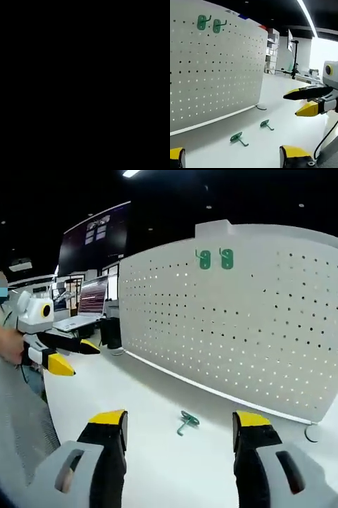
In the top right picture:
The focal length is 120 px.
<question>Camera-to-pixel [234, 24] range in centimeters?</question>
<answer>approx. 36.1 cm</answer>
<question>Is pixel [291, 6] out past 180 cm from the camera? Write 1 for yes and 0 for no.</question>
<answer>1</answer>
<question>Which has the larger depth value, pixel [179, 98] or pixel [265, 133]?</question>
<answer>pixel [265, 133]</answer>
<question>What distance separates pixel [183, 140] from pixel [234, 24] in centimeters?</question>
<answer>approx. 39.1 cm</answer>
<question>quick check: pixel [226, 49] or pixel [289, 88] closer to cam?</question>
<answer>pixel [226, 49]</answer>
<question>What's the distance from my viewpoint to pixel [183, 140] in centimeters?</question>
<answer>approx. 25.4 cm</answer>
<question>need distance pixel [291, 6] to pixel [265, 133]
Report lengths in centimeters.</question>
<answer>approx. 401.3 cm</answer>
